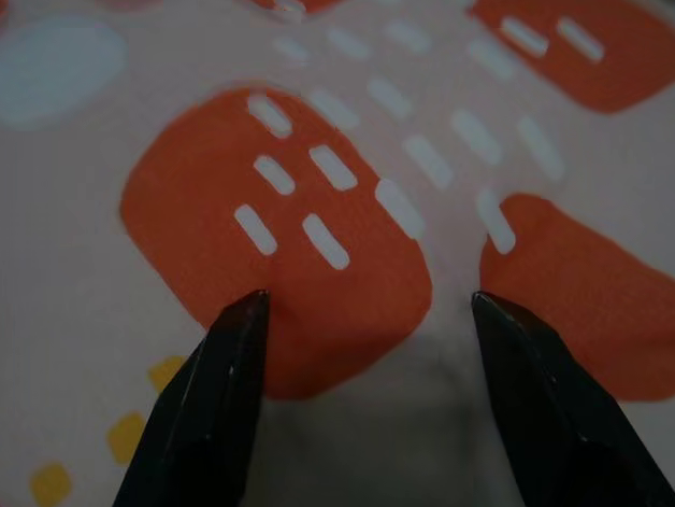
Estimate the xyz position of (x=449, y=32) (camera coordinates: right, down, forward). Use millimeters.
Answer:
(35, -68, 133)

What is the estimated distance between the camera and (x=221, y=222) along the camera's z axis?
0.114 meters

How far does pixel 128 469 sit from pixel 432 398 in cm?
6.5

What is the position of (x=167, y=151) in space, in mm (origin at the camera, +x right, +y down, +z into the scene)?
(-47, -28, 118)

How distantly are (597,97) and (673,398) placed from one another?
83 mm

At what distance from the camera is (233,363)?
3.03 inches

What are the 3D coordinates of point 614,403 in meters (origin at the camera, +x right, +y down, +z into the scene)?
(0.044, 0.024, 0.069)

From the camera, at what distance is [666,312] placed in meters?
0.105

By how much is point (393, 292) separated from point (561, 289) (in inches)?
1.69

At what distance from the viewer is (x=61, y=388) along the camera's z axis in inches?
3.90

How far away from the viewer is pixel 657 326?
0.340ft

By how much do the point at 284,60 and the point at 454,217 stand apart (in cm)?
7.1

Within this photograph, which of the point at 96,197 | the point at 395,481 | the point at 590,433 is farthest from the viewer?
the point at 96,197

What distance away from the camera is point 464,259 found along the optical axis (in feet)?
0.355

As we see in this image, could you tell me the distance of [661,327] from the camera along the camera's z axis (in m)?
0.103

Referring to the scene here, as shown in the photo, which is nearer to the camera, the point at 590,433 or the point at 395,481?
the point at 590,433

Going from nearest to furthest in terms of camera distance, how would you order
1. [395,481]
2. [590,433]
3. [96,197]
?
[590,433] < [395,481] < [96,197]

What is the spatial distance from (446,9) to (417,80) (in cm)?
2.8

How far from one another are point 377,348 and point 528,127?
7.4 cm

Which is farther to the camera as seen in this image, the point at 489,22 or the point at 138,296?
the point at 489,22

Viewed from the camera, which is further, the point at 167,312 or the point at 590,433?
the point at 167,312

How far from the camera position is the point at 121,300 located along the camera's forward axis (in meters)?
0.108

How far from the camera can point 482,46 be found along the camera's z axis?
0.431ft
